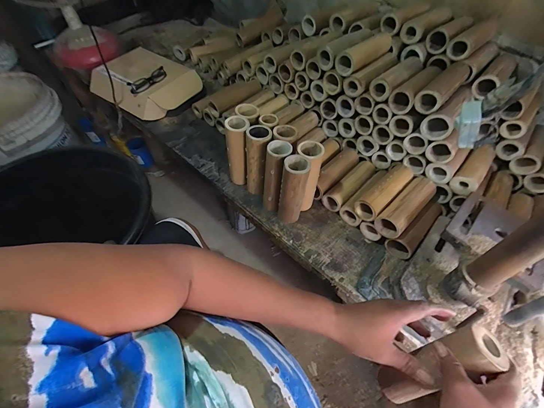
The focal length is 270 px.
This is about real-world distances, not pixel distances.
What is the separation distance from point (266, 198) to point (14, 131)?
913 millimetres

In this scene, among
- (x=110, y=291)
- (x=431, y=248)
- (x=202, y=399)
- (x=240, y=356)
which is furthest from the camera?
(x=431, y=248)

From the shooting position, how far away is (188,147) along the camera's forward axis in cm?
80.3

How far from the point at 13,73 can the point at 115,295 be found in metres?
1.311

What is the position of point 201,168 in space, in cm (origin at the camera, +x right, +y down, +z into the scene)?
(-19.8, -10.0, 76.5)

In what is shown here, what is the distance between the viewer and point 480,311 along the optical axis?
0.443m

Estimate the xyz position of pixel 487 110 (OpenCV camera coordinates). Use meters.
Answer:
(0.272, -0.118, 0.347)

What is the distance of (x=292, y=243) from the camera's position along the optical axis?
2.074 ft

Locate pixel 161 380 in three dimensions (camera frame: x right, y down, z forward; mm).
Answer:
(-98, 155, 242)

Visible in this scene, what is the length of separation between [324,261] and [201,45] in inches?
38.69

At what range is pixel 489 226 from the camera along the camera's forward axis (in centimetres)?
53.1

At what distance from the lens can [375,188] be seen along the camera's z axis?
0.620 meters

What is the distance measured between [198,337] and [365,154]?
0.609 metres

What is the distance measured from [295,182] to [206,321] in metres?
0.298

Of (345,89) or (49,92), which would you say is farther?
(49,92)

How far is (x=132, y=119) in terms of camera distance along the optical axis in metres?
0.877

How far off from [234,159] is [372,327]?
18.52 inches

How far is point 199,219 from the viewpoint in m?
1.307

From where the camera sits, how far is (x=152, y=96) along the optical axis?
839mm

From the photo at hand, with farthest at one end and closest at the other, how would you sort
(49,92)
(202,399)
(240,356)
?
1. (49,92)
2. (240,356)
3. (202,399)

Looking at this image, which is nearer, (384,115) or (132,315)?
(132,315)

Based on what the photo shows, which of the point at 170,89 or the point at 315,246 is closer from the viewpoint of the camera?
the point at 315,246

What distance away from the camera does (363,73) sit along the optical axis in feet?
2.103
